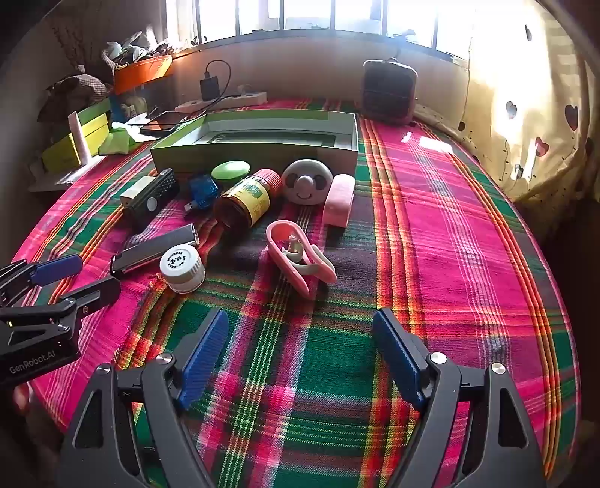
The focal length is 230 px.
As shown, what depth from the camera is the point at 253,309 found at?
126 mm

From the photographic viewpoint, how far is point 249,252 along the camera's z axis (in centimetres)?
15.5

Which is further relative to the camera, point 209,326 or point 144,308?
point 144,308

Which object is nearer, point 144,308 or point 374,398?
point 374,398

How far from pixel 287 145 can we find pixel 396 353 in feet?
0.616

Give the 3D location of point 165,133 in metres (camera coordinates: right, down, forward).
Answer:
(-0.265, -0.236, 0.361)

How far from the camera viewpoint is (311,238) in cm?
16.4

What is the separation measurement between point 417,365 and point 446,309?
0.247 ft

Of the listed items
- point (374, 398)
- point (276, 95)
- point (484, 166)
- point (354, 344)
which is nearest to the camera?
point (374, 398)

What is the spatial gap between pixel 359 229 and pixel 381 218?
2.5cm

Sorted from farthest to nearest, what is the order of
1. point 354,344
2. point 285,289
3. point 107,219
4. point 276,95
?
point 276,95 > point 107,219 > point 285,289 > point 354,344

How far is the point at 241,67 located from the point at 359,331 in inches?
29.02

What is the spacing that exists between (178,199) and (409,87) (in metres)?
0.438

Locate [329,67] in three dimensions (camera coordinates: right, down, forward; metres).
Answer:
(0.084, -0.500, 0.476)

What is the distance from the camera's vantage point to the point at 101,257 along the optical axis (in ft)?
0.498

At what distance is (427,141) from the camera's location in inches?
13.23

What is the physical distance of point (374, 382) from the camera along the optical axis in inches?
3.81

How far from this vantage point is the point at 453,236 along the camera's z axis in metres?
0.167

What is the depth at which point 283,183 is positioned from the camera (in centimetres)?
18.7

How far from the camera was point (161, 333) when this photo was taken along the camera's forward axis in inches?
4.44

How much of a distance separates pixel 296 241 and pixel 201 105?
1.870ft

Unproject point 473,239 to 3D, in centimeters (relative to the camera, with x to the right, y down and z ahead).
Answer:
(15.9, -1.1, 16.5)

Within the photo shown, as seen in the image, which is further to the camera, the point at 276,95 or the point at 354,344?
the point at 276,95
